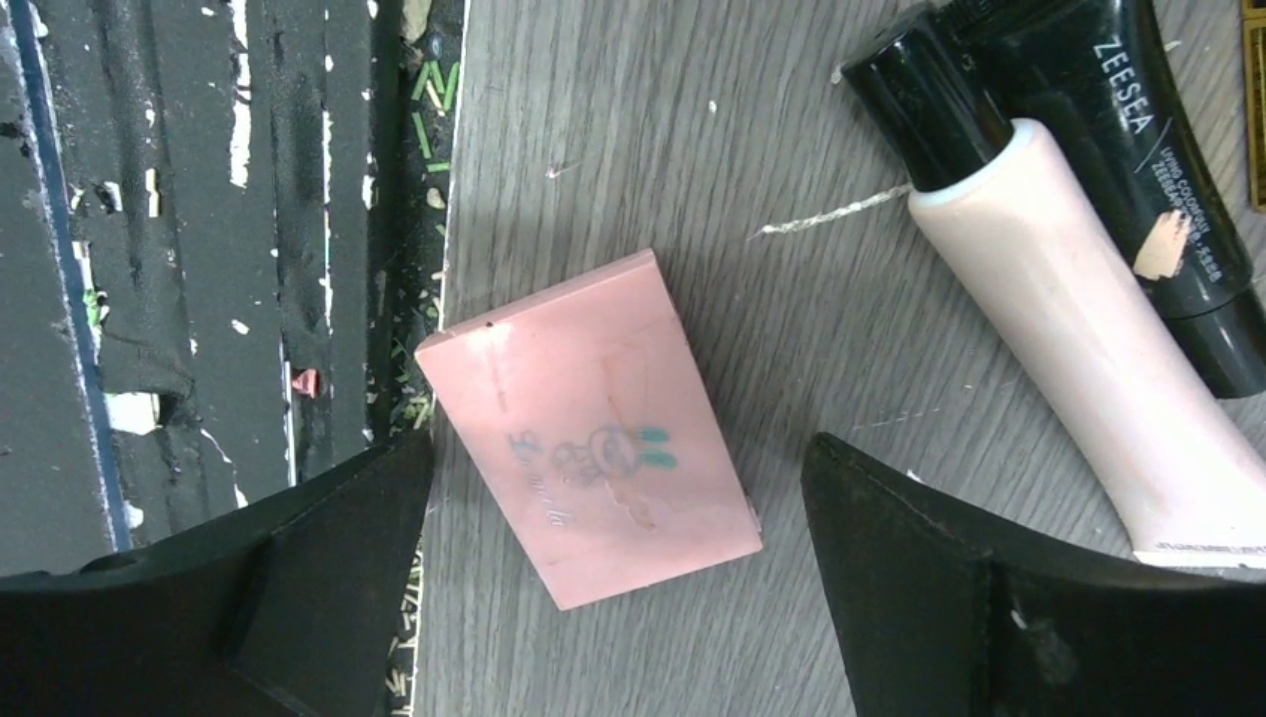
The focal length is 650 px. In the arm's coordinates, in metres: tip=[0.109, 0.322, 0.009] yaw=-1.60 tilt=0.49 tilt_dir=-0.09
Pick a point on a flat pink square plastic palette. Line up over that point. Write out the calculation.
Flat pink square plastic palette: at (590, 426)
Going straight down, the gripper lands at: (612, 444)
Offset right in the image ≈ -0.004 m
Offset up in the image ≈ 0.011 m
Image right, in the arm's axes = (cos(yaw), sin(yaw)) = (cos(-1.60), sin(-1.60)) = (-0.029, -1.000)
Image up, in the arm's axes = (-sin(yaw), cos(yaw)) = (1.000, -0.029)
Move = offset right × image right + offset up × image up = -0.004 × (-0.029, -1.000) + 0.011 × (1.000, -0.029) = (0.011, 0.004) m
New position = tip + move = (0.109, 0.322) + (0.011, 0.004) = (0.120, 0.326) m
Distance to move = √(0.011² + 0.004²) = 0.012 m
Lined up to begin with (within 0.02 m)? 0.012 < 0.02, so yes
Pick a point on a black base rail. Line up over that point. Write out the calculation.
Black base rail: at (194, 269)
Going straight down, the gripper lands at: (612, 444)
Offset right in the image ≈ -0.084 m
Offset up in the image ≈ 0.043 m
Image right, in the arm's axes = (cos(yaw), sin(yaw)) = (cos(-1.60), sin(-1.60)) = (-0.029, -1.000)
Image up, in the arm's axes = (-sin(yaw), cos(yaw)) = (1.000, -0.029)
Move = offset right × image right + offset up × image up = -0.084 × (-0.029, -1.000) + 0.043 × (1.000, -0.029) = (0.045, 0.083) m
New position = tip + move = (0.109, 0.322) + (0.045, 0.083) = (0.154, 0.405) m
Distance to move = √(0.045² + 0.083²) = 0.094 m
Lined up to begin with (within 0.02 m)? 0.094 ≥ 0.02, so no
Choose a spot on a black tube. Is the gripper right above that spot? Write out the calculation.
Black tube: at (1133, 178)
Going straight down, the gripper lands at: (612, 444)
Offset right in the image ≈ 0.089 m
Offset up in the image ≈ 0.062 m
Image right, in the arm's axes = (cos(yaw), sin(yaw)) = (cos(-1.60), sin(-1.60)) = (-0.029, -1.000)
Image up, in the arm's axes = (-sin(yaw), cos(yaw)) = (1.000, -0.029)
Move = offset right × image right + offset up × image up = 0.089 × (-0.029, -1.000) + 0.062 × (1.000, -0.029) = (0.059, -0.091) m
New position = tip + move = (0.109, 0.322) + (0.059, -0.091) = (0.168, 0.231) m
Distance to move = √(0.059² + (-0.091)²) = 0.108 m
Lined up (within 0.02 m)? 0.108 ≥ 0.02, so no
